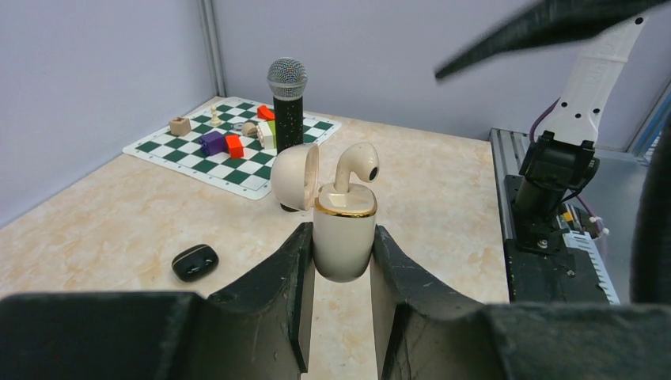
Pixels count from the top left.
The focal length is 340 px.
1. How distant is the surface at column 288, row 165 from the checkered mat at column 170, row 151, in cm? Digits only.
65.1
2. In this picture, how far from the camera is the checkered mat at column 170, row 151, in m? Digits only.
0.675
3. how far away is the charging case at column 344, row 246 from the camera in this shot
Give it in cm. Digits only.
11.4
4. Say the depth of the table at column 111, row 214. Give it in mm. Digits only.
521
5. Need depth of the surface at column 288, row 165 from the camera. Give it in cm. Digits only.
11.3
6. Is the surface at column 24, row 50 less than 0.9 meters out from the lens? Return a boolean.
true
